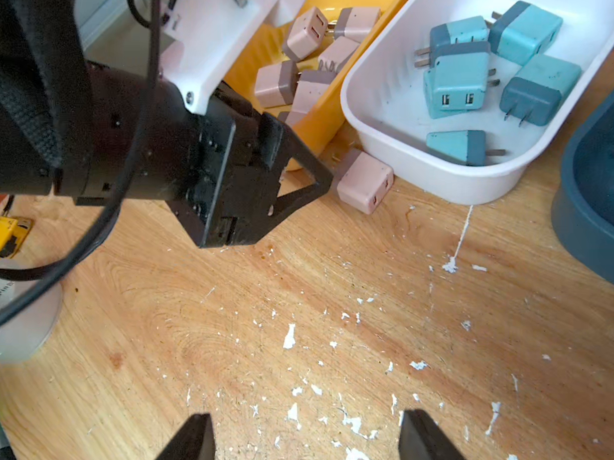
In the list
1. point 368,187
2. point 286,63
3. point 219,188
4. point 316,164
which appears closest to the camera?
point 219,188

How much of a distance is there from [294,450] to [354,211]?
18.9 centimetres

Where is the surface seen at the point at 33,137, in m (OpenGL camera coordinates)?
(-0.099, 0.031, -0.122)

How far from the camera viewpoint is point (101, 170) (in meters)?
0.142

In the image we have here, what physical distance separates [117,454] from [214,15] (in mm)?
318

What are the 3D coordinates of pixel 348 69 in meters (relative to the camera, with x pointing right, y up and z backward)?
(0.036, 0.132, -0.301)

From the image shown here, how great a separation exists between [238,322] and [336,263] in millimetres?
101

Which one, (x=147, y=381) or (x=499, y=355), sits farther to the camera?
(x=147, y=381)

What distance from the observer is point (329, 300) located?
28.5cm

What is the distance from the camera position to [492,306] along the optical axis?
0.247 m

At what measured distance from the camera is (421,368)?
0.243 metres

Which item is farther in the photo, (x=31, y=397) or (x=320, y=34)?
(x=320, y=34)

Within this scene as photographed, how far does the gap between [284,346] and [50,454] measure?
23.3 cm

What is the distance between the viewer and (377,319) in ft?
0.876

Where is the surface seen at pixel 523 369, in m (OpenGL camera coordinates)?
(0.146, -0.087, -0.226)

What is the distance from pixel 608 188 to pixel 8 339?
0.542 meters

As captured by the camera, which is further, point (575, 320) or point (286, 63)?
point (286, 63)

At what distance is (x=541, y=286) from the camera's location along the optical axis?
24.4 centimetres

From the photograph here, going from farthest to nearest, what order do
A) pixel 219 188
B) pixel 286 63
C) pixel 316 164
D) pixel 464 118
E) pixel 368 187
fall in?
pixel 286 63
pixel 464 118
pixel 368 187
pixel 316 164
pixel 219 188

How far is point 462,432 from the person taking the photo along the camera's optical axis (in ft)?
0.723

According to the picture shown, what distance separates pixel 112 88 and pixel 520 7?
1.189 ft

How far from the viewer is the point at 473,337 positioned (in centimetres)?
24.2

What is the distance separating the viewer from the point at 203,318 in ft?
1.026
